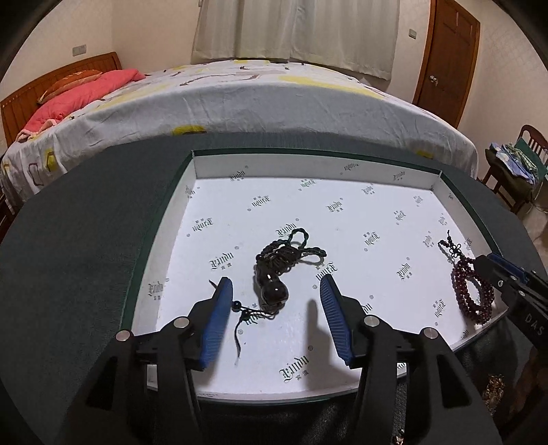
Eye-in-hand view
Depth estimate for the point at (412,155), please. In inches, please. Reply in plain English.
Somewhere near 15.3 inches.
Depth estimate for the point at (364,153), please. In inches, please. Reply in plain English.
Somewhere near 13.7 inches.
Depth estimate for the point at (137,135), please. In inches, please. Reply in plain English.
Somewhere near 14.8 inches.
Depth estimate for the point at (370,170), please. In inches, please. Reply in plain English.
Somewhere near 9.0 inches.
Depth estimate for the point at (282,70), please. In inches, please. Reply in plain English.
Somewhere near 25.6 inches.
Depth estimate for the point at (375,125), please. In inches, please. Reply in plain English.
Somewhere near 15.4 inches.
